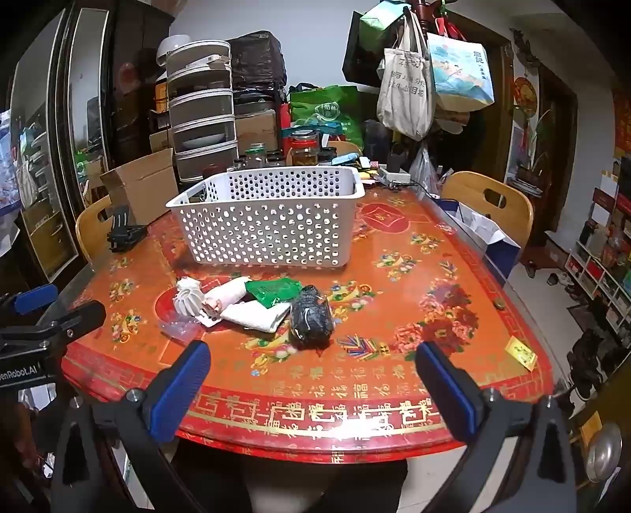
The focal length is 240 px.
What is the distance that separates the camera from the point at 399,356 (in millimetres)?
246

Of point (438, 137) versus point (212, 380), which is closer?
point (212, 380)

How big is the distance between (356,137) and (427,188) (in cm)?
50.9

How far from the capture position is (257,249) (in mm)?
355

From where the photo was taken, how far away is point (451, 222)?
1.738 feet

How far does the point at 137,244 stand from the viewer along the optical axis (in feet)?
1.642

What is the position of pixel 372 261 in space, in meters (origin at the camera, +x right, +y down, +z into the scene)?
(0.102, -0.016, 0.398)

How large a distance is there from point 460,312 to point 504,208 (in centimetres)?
54.9

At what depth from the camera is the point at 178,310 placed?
281mm

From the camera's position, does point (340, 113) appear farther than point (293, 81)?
No

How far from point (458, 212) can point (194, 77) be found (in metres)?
1.023

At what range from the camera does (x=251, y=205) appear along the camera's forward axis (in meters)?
0.307

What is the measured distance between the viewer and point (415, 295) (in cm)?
32.5

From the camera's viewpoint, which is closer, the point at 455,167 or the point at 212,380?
the point at 212,380

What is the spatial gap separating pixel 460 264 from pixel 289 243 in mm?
306

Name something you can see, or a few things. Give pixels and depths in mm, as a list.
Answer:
- white cloth (254, 313): 274 mm
- small card (208, 317): 292 mm
- green bag (273, 292): 302 mm

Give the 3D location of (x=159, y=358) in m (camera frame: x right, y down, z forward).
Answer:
(-0.190, 0.109, 0.245)

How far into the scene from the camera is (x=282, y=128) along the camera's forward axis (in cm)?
114.5
